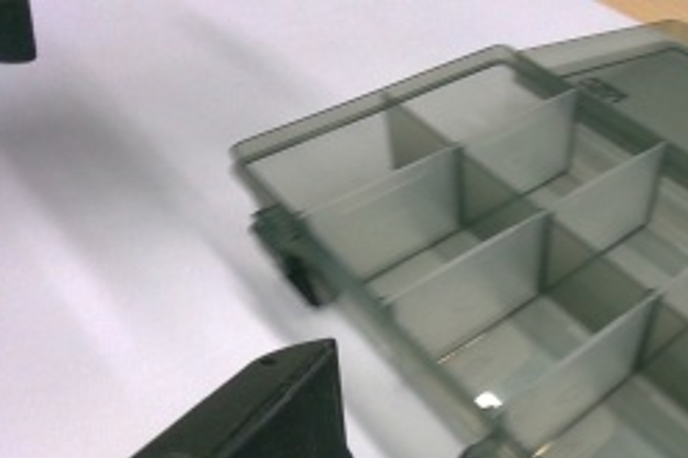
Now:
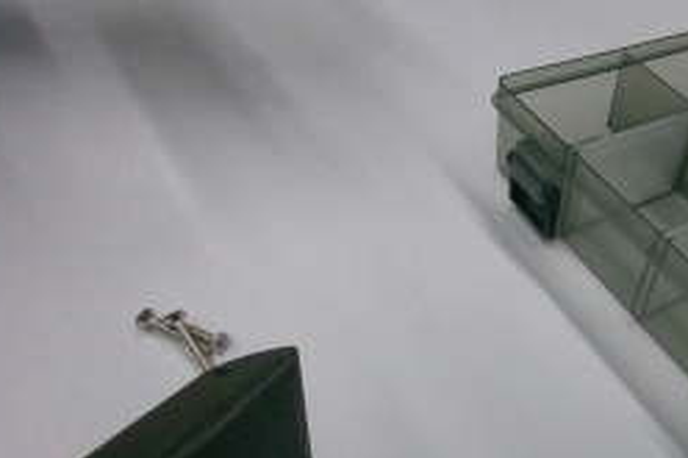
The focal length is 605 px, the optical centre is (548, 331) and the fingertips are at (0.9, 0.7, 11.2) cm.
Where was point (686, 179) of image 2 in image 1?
[470, 215]
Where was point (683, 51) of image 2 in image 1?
[455, 80]
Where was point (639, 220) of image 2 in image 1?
[362, 287]
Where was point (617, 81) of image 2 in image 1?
[387, 123]
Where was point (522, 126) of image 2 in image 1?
[259, 195]
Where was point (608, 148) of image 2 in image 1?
[348, 207]
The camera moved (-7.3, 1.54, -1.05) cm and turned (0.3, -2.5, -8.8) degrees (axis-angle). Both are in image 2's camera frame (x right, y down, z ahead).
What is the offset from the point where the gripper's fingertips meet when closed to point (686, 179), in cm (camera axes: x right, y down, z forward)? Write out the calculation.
Same point in image 1: (470, 215)
Lens distortion: small
Corrected for the turn = (470, 215) rotated by (-0.3, 2.5, 8.8) degrees = (515, 210)
Disparity in x = 515 − 686 = -171 px
Pixels from centre = 515 − 548 = -33 px
Depth = (focal length × move right − pixels from centre × move ahead) ÷ disparity = (605 × (-7.3) − (-33) × (-1.05)) ÷ (-171) = (-4416.5 − 34.65) ÷ (-171) = -4451.15 ÷ (-171) = 26.0 cm
Right of the camera = (x − centre x) × depth ÷ focal length = (686 − 548) × 26.0 ÷ 605 = 5.9 cm
Down from the camera = (y − centre y) × depth ÷ focal length = (179 − 331) × 26.0 ÷ 605 = -6.5 cm
Offset = (right, down, depth) − fingertips = (5.9, -6.5, 26.0) − (0.9, 0.7, 11.2) = (5.0, -7.2, 14.8) cm
If I closed now, would that point be between the fingertips? no
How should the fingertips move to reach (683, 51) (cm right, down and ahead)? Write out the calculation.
Same point in image 1: (455, 80)
Lens distortion: small
Corrected for the turn = (455, 80) rotated by (-0.3, 2.5, 8.8) degrees = (521, 76)
Disparity in x = 521 − 683 = -162 px
Pixels from centre = 521 − 548 = -27 px
Depth = (focal length × move right − pixels from centre × move ahead) ÷ disparity = (605 × (-7.3) − (-27) × (-1.05)) ÷ (-162) = (-4416.5 − 28.35) ÷ (-162) = -4444.85 ÷ (-162) = 27.4 cm
Right of the camera = (x − centre x) × depth ÷ focal length = (683 − 548) × 27.4 ÷ 605 = 6.1 cm
Down from the camera = (y − centre y) × depth ÷ focal length = (51 − 331) × 27.4 ÷ 605 = -12.7 cm
Offset = (right, down, depth) − fingertips = (6.1, -12.7, 27.4) − (0.9, 0.7, 11.2) = (5.2, -13.4, 16.2) cm
If I closed now, would that point be between the fingertips? no
